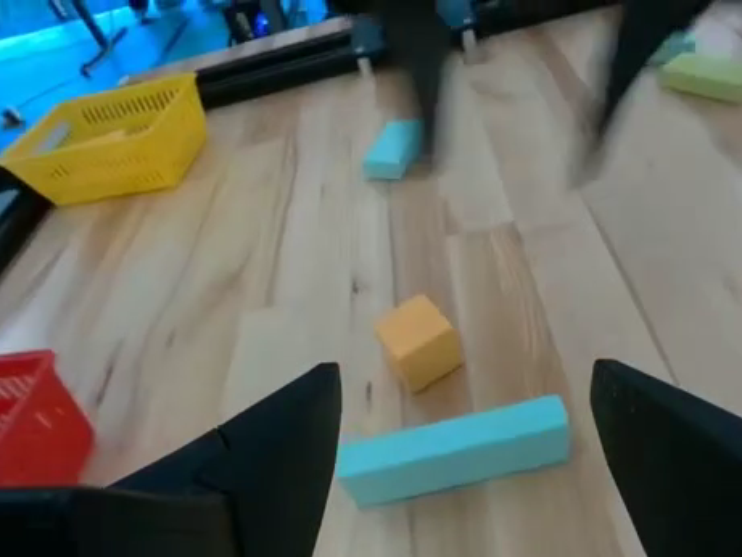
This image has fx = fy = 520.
The orange cube is approximately 3 cm in width.
The estimated depth of the orange cube from the camera is 24 cm.
The z-distance from the camera to the bar is 20 cm.
Measured in 3D, the distance from the orange cube at (419, 340) to the bar at (451, 448) is 6 cm.
